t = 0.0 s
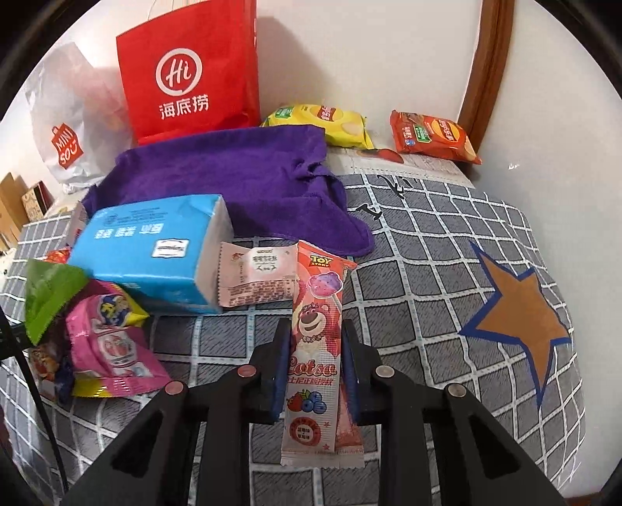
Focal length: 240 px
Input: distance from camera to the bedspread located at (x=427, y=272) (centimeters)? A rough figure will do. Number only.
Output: 21
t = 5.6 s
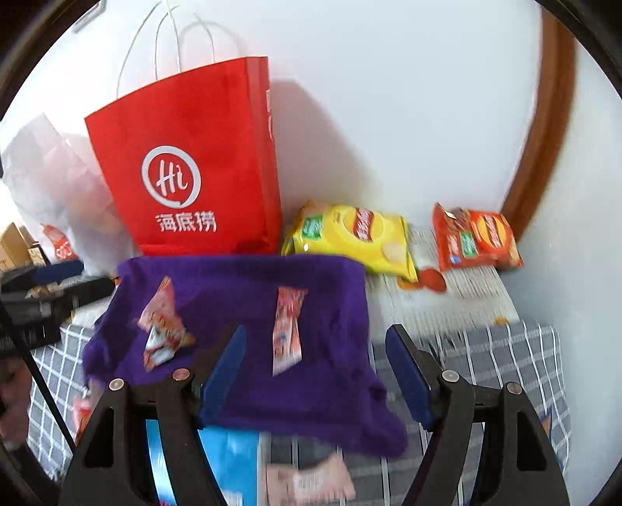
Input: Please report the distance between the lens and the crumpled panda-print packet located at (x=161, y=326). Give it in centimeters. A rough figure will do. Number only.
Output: 21
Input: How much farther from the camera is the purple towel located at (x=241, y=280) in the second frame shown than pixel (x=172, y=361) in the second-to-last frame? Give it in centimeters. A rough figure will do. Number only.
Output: 16
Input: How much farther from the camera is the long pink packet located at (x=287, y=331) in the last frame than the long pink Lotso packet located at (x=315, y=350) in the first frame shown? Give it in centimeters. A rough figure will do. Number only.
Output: 13
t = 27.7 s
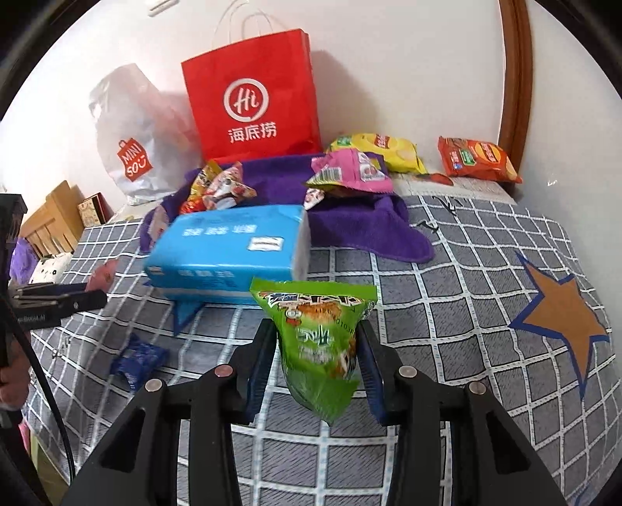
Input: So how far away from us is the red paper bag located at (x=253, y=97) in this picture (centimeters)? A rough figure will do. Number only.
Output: 33
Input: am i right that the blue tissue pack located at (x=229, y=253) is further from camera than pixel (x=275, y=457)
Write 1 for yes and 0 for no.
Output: 1
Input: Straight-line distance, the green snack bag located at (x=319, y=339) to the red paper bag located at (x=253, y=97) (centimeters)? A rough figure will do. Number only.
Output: 41
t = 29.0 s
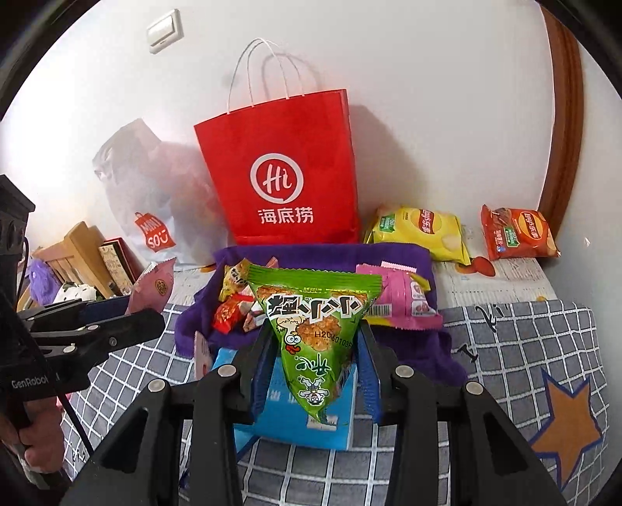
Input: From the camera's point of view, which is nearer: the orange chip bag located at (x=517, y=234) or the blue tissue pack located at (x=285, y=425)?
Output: blue tissue pack
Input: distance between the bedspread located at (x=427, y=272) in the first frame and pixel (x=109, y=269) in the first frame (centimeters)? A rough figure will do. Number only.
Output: 27
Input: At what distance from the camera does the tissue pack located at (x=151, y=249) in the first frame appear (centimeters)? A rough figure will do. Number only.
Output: 14
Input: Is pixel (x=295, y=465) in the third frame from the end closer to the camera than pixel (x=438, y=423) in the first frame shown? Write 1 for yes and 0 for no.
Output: 0
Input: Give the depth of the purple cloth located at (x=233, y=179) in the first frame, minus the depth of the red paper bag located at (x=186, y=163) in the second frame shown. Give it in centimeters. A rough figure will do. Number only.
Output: 7
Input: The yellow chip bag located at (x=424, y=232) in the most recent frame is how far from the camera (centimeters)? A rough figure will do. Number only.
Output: 38
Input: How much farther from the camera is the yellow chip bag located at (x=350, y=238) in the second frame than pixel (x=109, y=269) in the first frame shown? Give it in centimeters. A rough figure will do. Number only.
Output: 20
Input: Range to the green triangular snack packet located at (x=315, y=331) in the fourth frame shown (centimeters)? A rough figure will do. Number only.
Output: 10
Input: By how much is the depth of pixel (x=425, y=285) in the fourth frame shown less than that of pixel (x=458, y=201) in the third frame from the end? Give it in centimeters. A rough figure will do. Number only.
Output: 12
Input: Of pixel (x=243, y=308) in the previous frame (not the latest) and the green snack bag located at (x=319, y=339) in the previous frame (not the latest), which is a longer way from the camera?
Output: pixel (x=243, y=308) in the previous frame (not the latest)
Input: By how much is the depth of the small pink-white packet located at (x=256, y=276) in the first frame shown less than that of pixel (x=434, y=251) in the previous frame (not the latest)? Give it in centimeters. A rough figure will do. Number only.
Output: 6
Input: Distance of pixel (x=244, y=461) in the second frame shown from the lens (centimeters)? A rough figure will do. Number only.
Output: 13
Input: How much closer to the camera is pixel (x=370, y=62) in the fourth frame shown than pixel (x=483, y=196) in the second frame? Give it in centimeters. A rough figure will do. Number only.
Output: 9
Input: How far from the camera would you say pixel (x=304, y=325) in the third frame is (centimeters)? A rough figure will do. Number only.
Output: 10
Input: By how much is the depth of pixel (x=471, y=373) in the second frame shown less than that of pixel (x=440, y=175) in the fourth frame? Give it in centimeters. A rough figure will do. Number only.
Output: 17
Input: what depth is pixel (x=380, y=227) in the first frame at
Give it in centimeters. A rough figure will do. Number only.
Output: 24
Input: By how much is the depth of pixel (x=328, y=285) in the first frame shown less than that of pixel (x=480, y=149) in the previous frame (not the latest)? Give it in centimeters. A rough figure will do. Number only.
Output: 27
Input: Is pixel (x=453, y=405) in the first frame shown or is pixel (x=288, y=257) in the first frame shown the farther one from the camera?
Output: pixel (x=288, y=257) in the first frame shown
